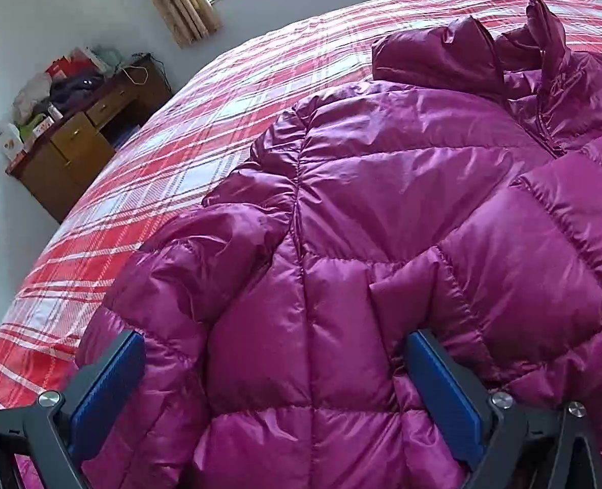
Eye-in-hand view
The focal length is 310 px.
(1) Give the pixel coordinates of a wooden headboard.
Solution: The camera can't see the wooden headboard from here.
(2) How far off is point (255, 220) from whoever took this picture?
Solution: About 144 mm.
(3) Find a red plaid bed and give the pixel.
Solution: (194, 136)
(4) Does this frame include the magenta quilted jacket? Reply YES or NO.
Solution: YES.
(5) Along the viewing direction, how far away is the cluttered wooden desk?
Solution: About 1269 mm.
